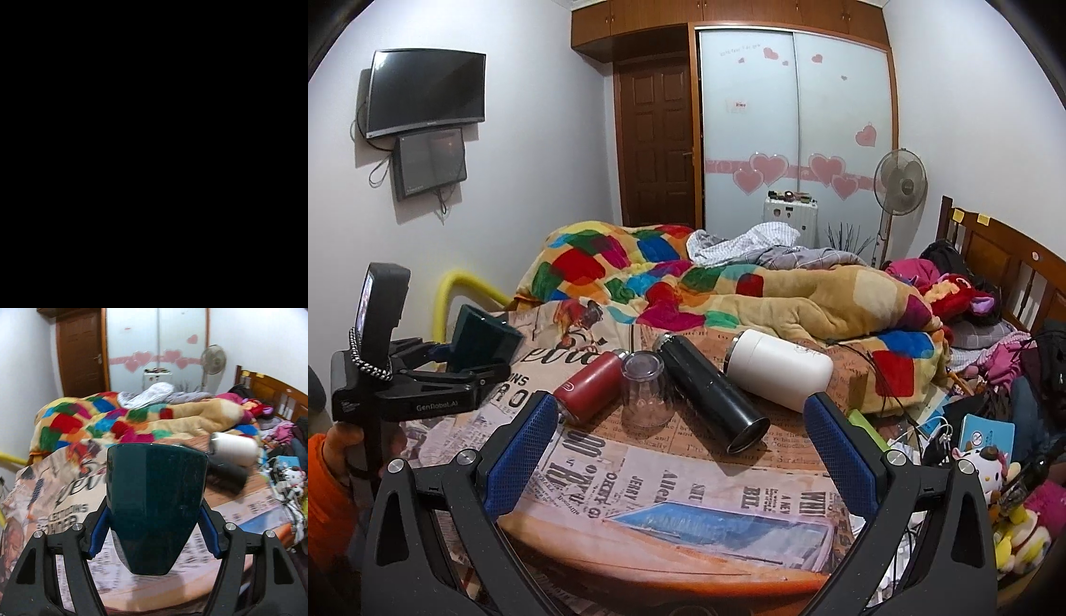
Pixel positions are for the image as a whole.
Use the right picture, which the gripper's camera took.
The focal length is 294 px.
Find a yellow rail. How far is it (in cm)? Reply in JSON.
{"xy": [460, 280], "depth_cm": 115.4}
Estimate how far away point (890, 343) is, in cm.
55.2
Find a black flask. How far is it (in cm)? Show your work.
Position in the image: (711, 394)
Opposite edges: (693, 407), (724, 375)
Size in pixels = sqrt((724 - 693)^2 + (407 - 375)^2) = 45 px
Actual size ≈ 5.5 cm
Depth = focal length * actual size / size in pixels = 294 * 5.5 / 45 = 35.9 cm
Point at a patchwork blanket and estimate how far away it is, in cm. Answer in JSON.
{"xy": [687, 280], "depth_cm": 90.4}
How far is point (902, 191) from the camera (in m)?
1.215
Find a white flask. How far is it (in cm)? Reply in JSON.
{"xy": [779, 370], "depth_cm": 34.1}
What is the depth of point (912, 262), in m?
1.045
